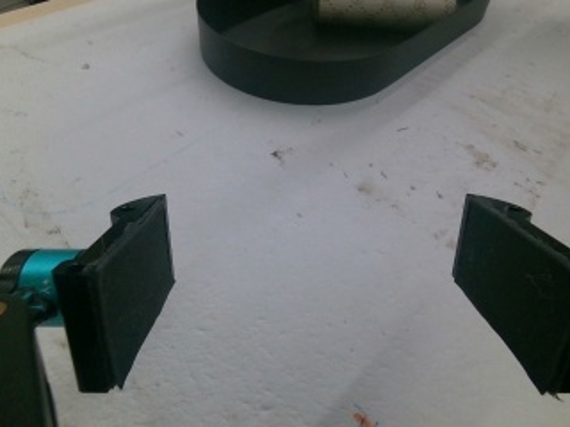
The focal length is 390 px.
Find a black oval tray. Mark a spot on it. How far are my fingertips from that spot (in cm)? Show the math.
Where the fingertips would meet: pixel (312, 239), depth ≈ 11.4 cm
Black oval tray: pixel (294, 61), depth ≈ 22.3 cm
Ahead = object depth − fingertip depth = 22.3 − 11.4 = 10.9 cm
Right of the fingertips ≈ -0.1 cm
Down from the fingertips ≈ -9.6 cm
Total distance = √(ahead² + right² + down²) = √(10.9² + (-0.1)² + (-9.6)²) = 14.5 cm
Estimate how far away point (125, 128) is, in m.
0.222
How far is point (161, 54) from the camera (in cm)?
27.8
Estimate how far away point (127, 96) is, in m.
0.243
